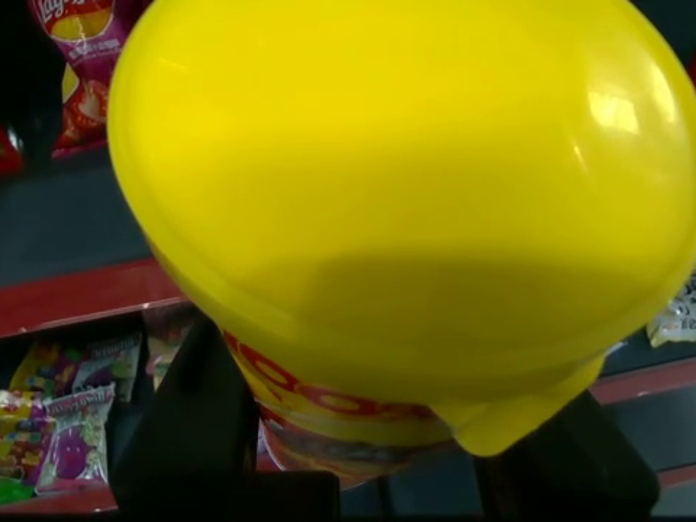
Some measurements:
<question>I want to know how far the spot at pixel (19, 456) is from the camera.
Options: 349 millimetres | 654 millimetres</question>
<answer>654 millimetres</answer>
<question>I want to know how far the spot at pixel (67, 450) is from the camera.
Options: 642 millimetres | 1337 millimetres | 926 millimetres | 445 millimetres</question>
<answer>642 millimetres</answer>
<question>I want to know how far the spot at pixel (677, 464) is from the camera.
Options: 995 millimetres | 516 millimetres | 267 millimetres | 1918 millimetres</question>
<answer>995 millimetres</answer>
<question>I want to know how far the spot at pixel (122, 210) is from the camera.
Options: 709 millimetres | 387 millimetres</question>
<answer>387 millimetres</answer>
<question>I want to know how far the spot at pixel (92, 226) is from the camera.
Options: 376 millimetres | 578 millimetres | 887 millimetres | 245 millimetres</question>
<answer>376 millimetres</answer>
<question>I want to know how far the spot at pixel (118, 377) is from the camera.
Options: 721 millimetres | 1914 millimetres | 1174 millimetres</question>
<answer>721 millimetres</answer>
